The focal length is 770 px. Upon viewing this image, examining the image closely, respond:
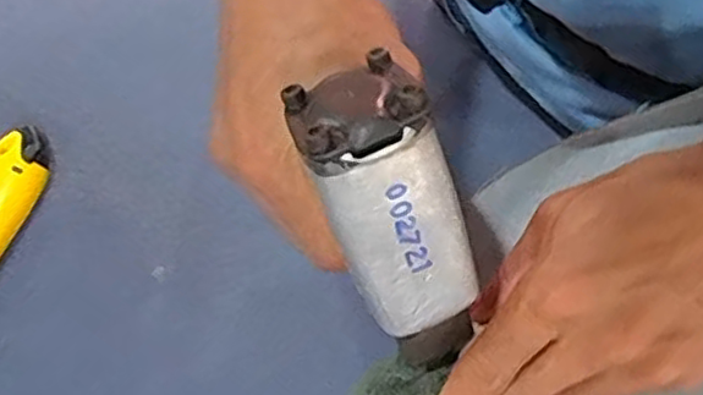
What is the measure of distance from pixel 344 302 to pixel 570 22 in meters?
0.217

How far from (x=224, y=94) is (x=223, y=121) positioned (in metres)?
0.010

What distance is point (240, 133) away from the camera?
0.281 m

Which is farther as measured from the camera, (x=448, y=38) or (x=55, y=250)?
(x=448, y=38)

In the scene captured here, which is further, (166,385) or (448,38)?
(448,38)

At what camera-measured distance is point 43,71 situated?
538 millimetres

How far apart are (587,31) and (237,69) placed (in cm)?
20.6

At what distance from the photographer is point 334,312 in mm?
487

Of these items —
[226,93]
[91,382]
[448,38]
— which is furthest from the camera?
[448,38]

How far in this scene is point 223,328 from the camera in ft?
1.603

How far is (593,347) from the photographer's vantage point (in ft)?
0.890

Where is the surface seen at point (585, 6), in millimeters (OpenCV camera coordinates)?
(118, -96, 377)

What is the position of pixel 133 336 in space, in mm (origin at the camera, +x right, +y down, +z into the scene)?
(-133, 85, 484)

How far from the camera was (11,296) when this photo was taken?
1.594ft

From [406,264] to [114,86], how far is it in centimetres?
35.3

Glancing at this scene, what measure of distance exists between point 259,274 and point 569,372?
0.256 metres

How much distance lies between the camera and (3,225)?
0.495m

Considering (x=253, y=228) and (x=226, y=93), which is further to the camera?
(x=253, y=228)

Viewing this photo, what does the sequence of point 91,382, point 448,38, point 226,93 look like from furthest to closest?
point 448,38
point 91,382
point 226,93

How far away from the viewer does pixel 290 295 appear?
1.618 feet

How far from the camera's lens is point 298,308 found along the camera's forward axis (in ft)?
1.610

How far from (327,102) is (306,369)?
0.894ft

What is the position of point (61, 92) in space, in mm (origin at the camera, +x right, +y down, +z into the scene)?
(-200, -74, 535)
